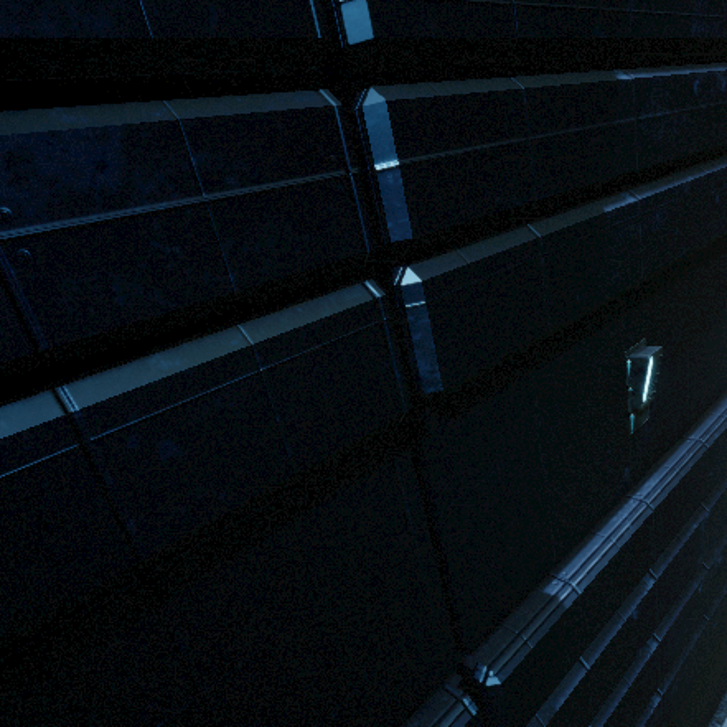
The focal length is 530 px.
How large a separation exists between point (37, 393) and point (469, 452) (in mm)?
2641

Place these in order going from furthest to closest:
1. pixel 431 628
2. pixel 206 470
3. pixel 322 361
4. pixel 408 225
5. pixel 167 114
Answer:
pixel 431 628 > pixel 408 225 > pixel 322 361 > pixel 206 470 > pixel 167 114

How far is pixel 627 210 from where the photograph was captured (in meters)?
4.34

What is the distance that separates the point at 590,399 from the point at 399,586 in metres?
2.54

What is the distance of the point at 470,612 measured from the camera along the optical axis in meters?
3.91

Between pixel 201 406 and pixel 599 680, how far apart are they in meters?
5.05

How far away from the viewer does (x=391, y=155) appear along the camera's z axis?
9.31 feet

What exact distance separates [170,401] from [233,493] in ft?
1.70

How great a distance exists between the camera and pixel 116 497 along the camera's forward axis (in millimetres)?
2136

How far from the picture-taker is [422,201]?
9.74ft

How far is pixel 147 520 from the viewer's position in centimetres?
221

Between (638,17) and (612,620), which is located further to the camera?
(612,620)

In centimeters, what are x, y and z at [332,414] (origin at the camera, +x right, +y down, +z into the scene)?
(-15, 27, 272)

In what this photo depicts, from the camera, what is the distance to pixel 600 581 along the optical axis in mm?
4748

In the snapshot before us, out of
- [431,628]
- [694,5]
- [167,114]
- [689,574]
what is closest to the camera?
[167,114]

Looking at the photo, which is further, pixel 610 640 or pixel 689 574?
pixel 689 574

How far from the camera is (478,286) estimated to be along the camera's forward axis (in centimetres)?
331

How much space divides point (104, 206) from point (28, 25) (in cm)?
57

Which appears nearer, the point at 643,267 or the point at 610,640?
the point at 643,267

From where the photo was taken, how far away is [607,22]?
153 inches

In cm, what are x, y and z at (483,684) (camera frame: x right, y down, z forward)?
(96, 254, 393)

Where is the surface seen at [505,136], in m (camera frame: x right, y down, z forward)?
(0.90, -1.40, 3.34)

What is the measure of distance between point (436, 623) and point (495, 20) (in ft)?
12.9
